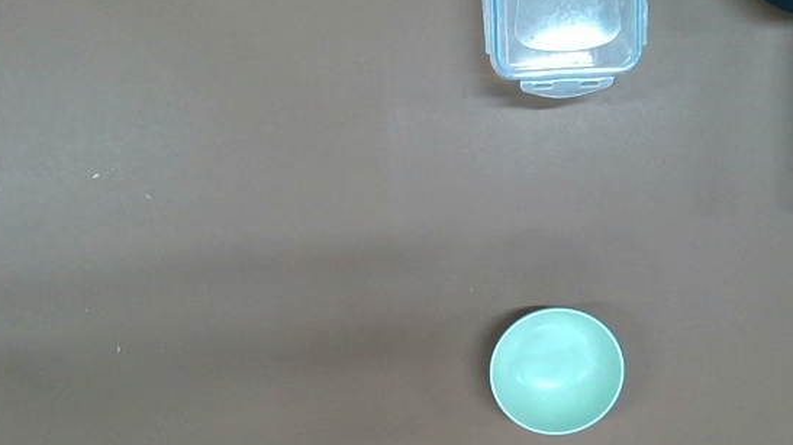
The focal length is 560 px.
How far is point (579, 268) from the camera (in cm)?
59.7
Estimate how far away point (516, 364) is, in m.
0.61
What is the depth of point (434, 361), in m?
0.62
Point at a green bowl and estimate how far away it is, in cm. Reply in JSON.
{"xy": [555, 363], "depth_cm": 60.8}
